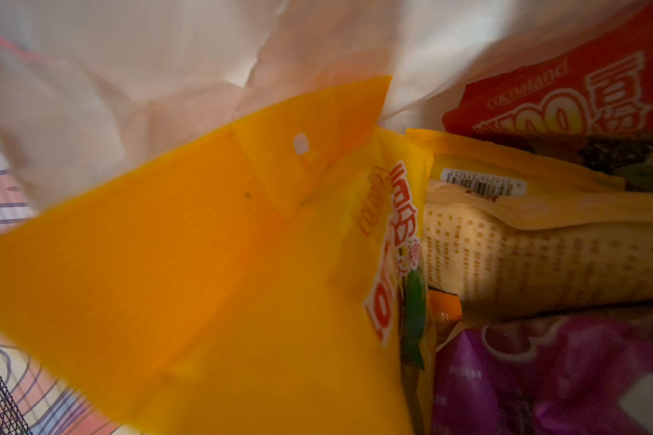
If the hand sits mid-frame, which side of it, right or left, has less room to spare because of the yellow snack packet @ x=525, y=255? right
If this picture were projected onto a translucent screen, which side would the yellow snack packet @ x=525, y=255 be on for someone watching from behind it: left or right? left
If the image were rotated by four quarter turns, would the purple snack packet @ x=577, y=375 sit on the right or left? right
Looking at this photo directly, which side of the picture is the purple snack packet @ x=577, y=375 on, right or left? right
